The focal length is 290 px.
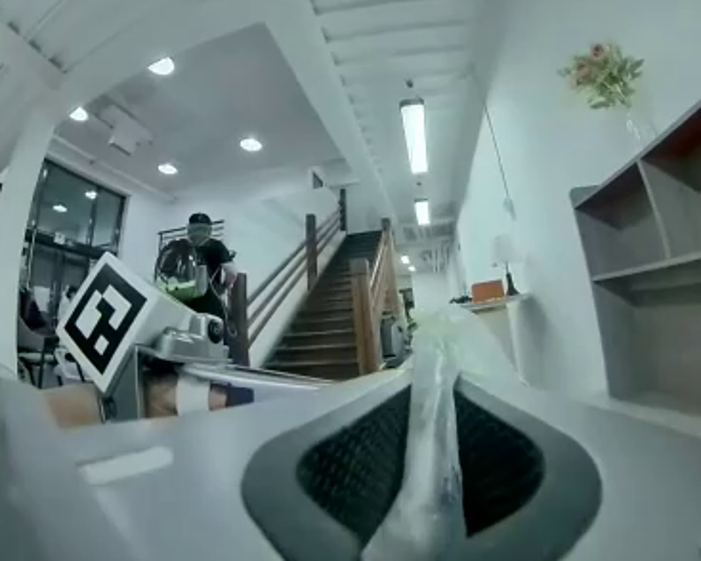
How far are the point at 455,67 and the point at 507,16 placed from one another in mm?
901

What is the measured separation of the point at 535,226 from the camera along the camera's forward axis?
120.3 centimetres

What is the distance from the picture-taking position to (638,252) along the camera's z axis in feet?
1.63

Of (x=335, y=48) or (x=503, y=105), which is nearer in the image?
(x=503, y=105)

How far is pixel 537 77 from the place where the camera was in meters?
0.84

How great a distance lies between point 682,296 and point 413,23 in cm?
210.1

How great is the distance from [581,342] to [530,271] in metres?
0.59

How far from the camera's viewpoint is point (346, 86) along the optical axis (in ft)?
6.83

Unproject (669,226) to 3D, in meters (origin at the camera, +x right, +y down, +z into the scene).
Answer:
(0.547, -0.077, 0.302)

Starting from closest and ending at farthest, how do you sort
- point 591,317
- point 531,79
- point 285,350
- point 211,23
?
point 591,317, point 531,79, point 211,23, point 285,350

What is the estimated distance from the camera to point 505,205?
5.285ft

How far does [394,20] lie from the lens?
56.41 inches

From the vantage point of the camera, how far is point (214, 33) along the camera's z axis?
1.34m

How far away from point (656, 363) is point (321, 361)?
117.89 inches

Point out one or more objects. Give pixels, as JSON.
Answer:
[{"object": "film", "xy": [428, 508]}]

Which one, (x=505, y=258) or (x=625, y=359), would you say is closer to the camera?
(x=625, y=359)

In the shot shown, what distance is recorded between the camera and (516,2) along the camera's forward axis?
0.79 meters

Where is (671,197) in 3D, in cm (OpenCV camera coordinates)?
(57.0, -13.4, 30.2)
